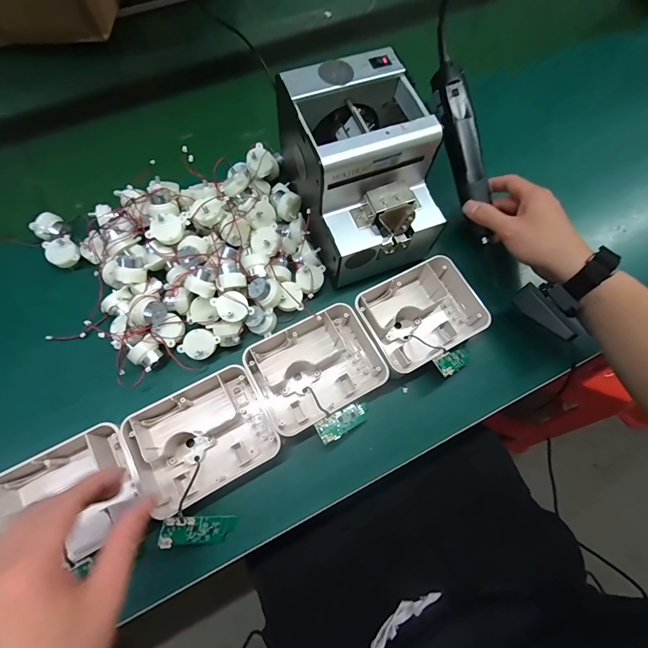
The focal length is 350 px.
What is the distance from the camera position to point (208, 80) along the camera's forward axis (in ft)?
2.505

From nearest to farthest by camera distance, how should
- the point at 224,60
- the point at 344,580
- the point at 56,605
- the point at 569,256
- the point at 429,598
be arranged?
1. the point at 56,605
2. the point at 569,256
3. the point at 429,598
4. the point at 344,580
5. the point at 224,60

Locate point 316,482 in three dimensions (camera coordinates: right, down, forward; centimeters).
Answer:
(-0.9, 17.5, 39.1)

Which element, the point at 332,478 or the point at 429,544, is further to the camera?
the point at 429,544

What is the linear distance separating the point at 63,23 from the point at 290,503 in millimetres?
766

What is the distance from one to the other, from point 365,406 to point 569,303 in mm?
233

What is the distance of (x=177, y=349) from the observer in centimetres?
37.6

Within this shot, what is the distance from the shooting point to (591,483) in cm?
103.5

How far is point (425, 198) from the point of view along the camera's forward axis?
1.274 ft

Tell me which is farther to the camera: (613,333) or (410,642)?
(410,642)

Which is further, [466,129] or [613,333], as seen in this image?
[466,129]

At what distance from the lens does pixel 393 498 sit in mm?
461

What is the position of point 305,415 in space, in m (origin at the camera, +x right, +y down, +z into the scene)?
(-0.019, 0.097, 0.378)

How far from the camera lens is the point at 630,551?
3.306 feet

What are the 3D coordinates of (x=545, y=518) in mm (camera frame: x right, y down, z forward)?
(272, 240, 437)

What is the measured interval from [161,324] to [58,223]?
0.625ft

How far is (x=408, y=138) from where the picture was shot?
0.330 m

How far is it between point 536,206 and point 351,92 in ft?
0.737

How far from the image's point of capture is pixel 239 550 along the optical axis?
34.5 cm

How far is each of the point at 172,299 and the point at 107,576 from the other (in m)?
0.251

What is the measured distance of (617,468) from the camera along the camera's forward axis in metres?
0.983

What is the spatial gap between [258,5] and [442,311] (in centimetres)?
70.3

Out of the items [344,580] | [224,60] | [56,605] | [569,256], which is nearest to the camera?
[56,605]
